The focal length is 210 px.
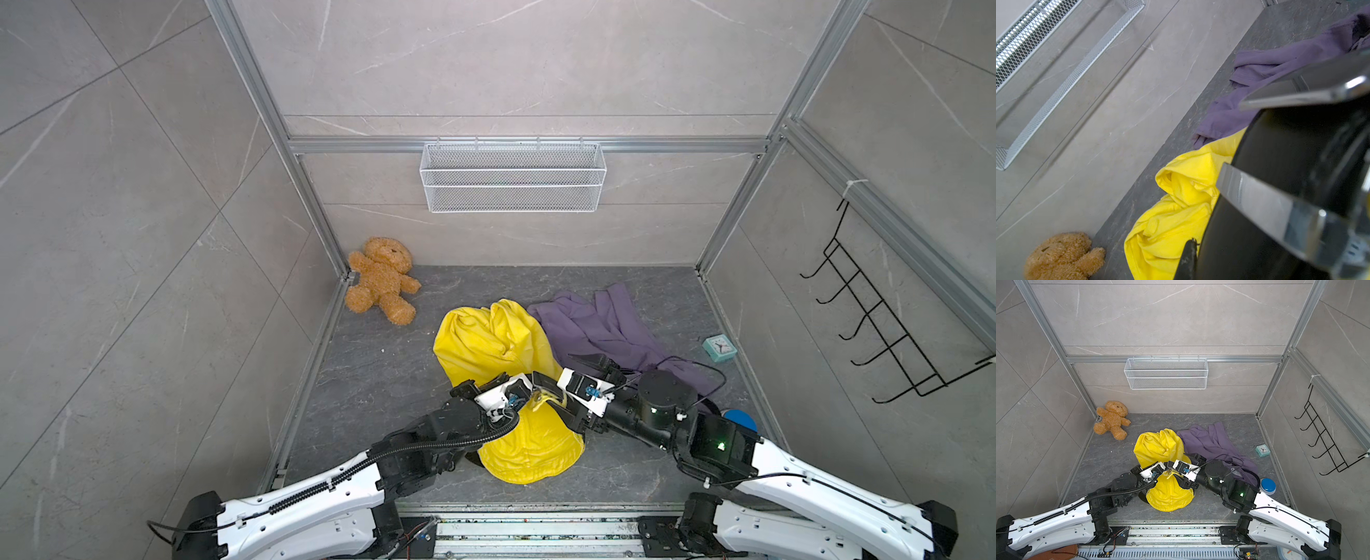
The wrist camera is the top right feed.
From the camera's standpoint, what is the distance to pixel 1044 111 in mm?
472

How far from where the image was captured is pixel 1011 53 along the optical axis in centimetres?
45.9

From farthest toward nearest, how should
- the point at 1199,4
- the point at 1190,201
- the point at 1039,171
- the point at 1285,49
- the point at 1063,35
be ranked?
the point at 1199,4 → the point at 1039,171 → the point at 1063,35 → the point at 1285,49 → the point at 1190,201

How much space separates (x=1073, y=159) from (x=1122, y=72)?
0.258 metres

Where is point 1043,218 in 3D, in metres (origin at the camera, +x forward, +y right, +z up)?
(0.592, -0.368, -0.195)

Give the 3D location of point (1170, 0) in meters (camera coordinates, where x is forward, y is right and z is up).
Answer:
(0.599, -0.033, 0.380)

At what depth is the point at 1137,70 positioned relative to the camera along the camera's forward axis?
604mm

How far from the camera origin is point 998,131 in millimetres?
508

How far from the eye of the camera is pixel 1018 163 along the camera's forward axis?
1.776 ft

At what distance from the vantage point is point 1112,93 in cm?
59.2

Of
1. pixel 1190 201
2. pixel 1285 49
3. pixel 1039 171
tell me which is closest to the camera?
pixel 1190 201

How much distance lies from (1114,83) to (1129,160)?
0.216 metres

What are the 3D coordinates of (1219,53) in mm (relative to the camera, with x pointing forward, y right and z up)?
(698, 128, 280)

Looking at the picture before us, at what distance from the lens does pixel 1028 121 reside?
52.7 cm

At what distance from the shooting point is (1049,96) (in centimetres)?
53.3

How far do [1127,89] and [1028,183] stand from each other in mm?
333

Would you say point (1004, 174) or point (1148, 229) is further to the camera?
point (1004, 174)

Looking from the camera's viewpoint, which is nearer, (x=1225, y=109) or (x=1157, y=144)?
(x=1225, y=109)

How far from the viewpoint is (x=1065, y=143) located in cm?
57.1

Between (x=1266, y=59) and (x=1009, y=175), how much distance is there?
0.664 meters

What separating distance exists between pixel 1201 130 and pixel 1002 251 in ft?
1.898

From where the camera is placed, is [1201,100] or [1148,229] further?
[1201,100]

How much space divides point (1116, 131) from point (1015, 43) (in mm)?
276
